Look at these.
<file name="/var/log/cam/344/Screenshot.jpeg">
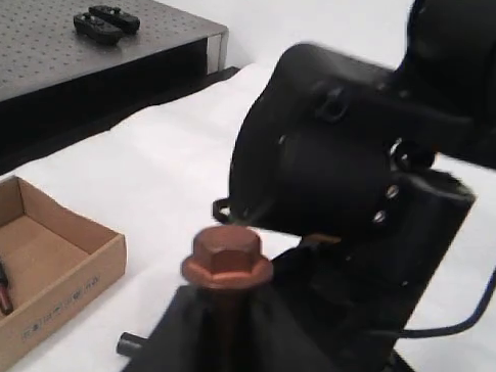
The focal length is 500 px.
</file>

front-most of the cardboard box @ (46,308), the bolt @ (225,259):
The bolt.
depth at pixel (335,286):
24 cm.
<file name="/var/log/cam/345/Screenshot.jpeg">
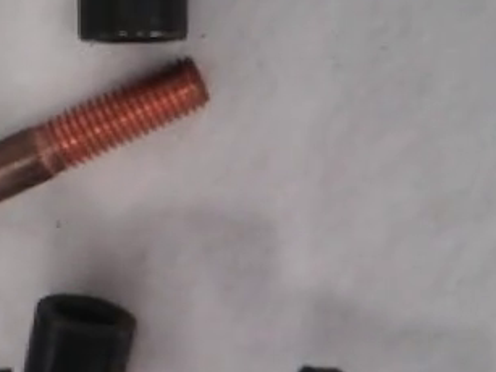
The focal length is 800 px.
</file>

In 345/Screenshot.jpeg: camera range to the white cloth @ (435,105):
13 cm.
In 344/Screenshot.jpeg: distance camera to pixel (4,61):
71 cm.
